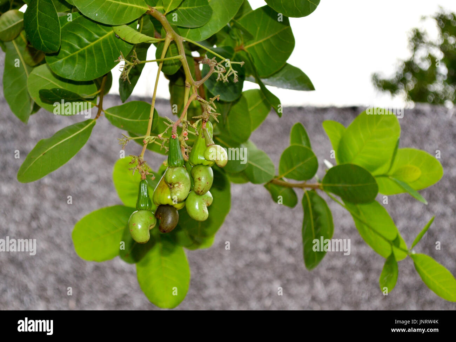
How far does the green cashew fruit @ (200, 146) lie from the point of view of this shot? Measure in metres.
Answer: about 0.621 metres
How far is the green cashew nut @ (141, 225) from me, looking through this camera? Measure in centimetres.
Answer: about 61.2 centimetres
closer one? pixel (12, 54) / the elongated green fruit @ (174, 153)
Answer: the elongated green fruit @ (174, 153)
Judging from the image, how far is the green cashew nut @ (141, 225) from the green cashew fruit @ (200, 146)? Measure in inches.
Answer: about 3.9 inches
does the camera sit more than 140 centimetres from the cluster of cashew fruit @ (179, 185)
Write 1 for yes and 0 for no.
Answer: 0
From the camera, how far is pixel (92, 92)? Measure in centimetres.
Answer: about 83.9 centimetres
